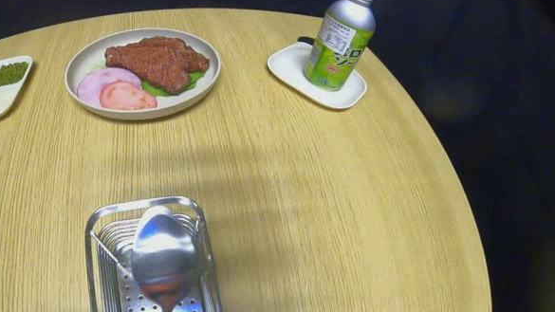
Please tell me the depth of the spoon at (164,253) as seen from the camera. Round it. Roughly 5 in
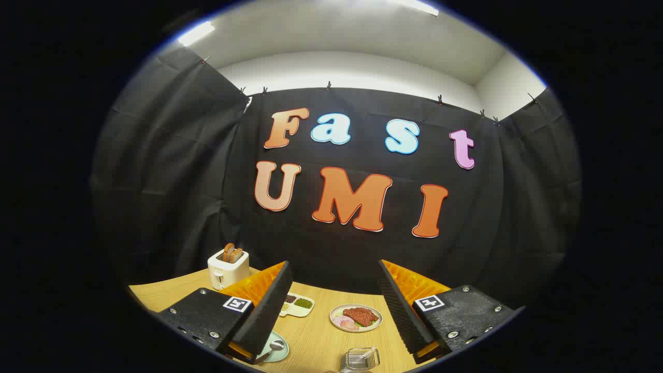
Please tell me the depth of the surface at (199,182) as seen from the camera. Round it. Roughly 34 in
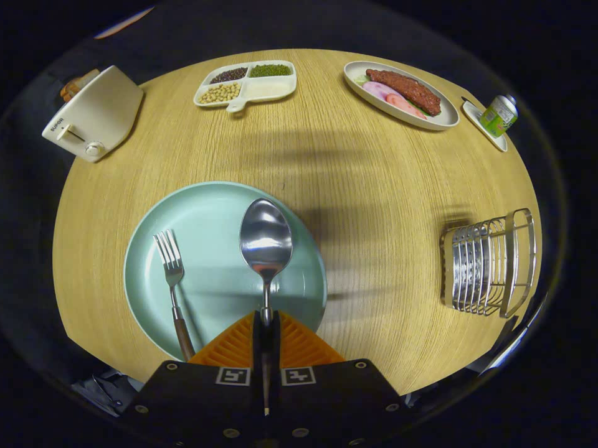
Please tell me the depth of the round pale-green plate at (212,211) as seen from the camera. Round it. Roughly 8 in
